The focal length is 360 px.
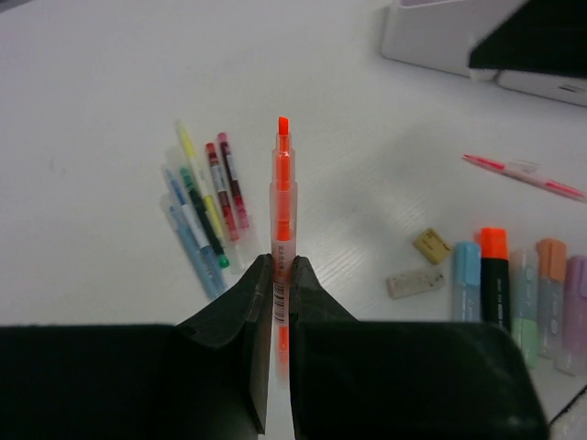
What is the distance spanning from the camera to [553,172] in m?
0.399

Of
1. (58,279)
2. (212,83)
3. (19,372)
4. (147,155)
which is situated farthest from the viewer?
(212,83)

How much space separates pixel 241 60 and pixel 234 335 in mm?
413

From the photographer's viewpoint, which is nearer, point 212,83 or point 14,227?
point 14,227

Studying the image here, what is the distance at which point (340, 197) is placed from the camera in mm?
373

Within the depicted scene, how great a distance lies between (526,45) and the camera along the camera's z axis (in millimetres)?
207

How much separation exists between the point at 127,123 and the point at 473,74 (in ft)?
1.327

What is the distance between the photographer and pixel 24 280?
12.79 inches

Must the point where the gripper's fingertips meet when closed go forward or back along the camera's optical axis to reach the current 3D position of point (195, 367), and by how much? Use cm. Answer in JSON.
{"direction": "back", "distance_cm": 10.2}

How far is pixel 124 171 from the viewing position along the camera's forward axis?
0.365 meters

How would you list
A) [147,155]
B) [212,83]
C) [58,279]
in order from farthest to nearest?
[212,83] → [147,155] → [58,279]

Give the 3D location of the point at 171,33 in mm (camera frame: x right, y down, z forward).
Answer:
(-149, -228, 424)

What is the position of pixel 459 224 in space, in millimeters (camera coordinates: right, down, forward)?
(171, 0, 373)

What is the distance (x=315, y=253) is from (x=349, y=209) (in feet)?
0.194

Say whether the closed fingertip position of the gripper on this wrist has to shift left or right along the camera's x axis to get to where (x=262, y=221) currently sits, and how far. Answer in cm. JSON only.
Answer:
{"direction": "left", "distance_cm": 2.7}

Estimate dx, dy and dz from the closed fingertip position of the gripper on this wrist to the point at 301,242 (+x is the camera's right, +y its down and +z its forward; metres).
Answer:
(0.011, 0.001, 0.206)

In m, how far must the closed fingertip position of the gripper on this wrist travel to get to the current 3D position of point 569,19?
0.200

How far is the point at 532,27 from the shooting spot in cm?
20.3

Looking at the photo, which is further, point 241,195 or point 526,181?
point 526,181

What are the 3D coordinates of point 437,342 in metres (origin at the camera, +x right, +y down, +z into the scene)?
(0.013, 0.011, 0.034)

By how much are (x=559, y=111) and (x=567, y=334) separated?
0.265 metres

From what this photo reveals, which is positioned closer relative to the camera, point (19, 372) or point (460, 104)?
point (19, 372)

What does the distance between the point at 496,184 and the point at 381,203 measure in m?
0.134

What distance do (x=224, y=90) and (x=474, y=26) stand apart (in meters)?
0.275

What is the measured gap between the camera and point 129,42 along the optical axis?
416 mm

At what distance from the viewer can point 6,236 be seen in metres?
0.336

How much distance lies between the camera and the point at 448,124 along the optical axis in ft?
1.347
